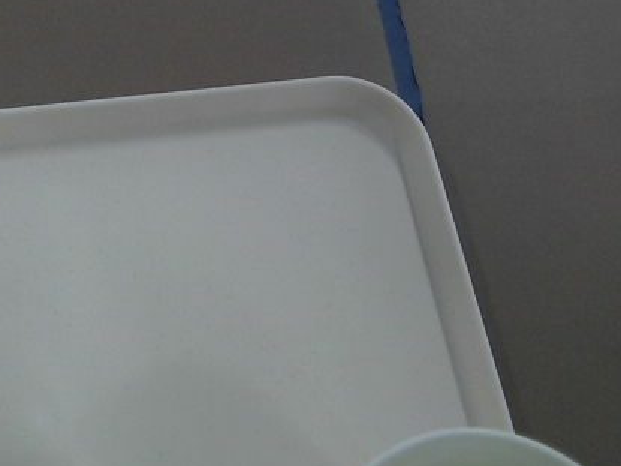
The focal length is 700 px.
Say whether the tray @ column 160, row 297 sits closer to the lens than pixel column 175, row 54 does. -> Yep
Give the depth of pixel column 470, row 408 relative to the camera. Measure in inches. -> 9.8 in
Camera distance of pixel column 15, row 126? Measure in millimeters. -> 256 mm
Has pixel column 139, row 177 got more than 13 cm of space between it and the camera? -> Yep
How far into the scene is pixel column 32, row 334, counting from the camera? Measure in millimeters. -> 235 mm
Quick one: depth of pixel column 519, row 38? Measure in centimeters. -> 31.2 cm
